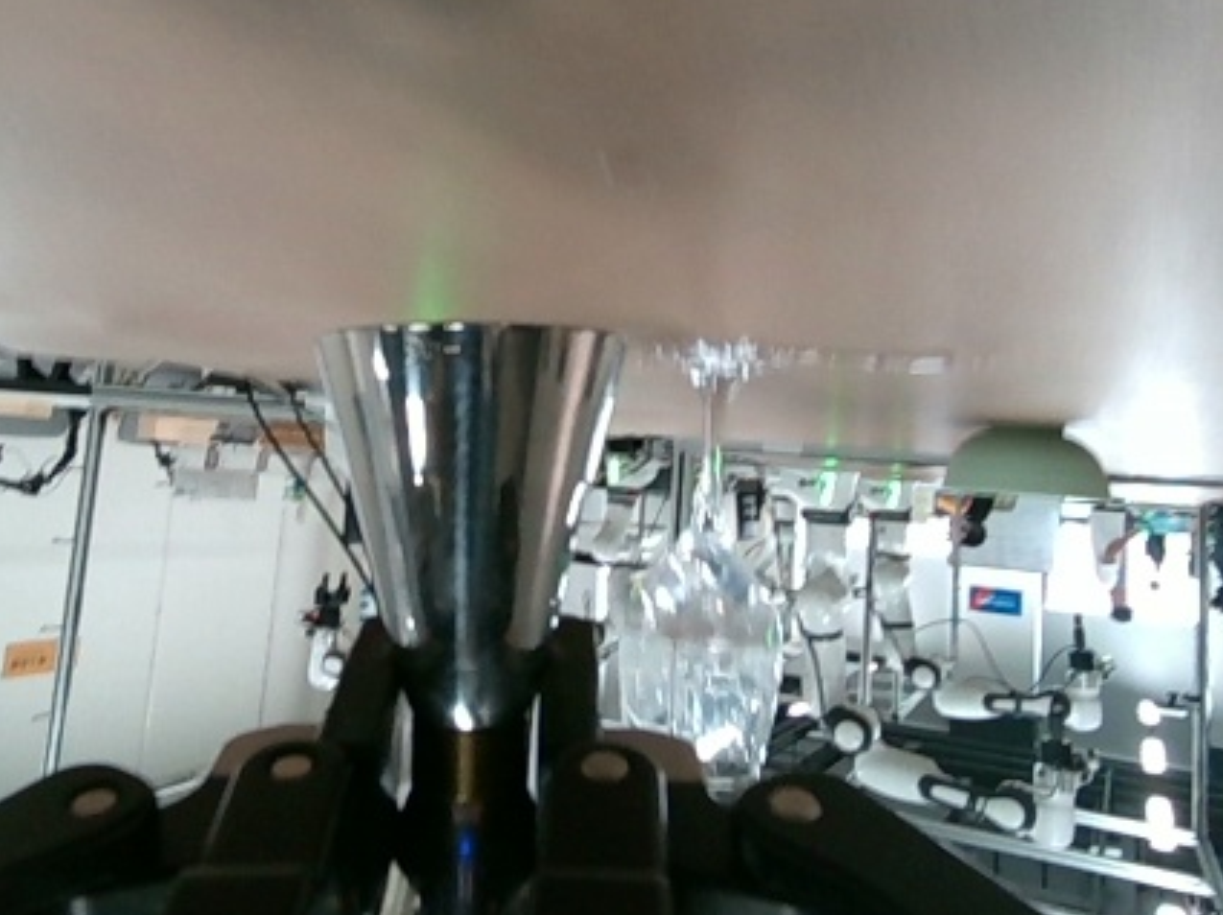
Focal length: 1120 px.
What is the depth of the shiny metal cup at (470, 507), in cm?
13.3
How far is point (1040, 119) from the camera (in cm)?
17.7
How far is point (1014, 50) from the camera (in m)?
0.151
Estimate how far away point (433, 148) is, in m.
0.222
